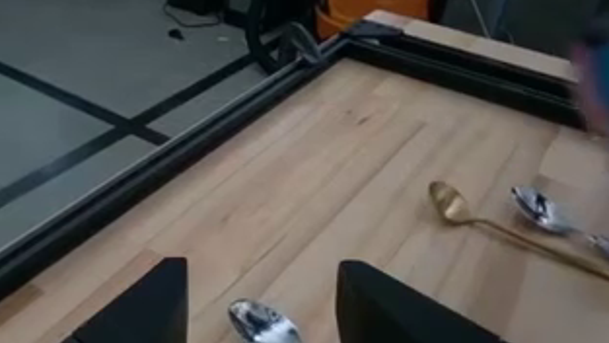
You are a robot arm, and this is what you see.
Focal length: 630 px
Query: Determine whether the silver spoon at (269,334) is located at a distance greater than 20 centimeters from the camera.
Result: Yes
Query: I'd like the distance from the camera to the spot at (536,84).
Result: About 74.2 centimeters.
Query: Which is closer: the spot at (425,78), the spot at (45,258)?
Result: Should be the spot at (45,258).
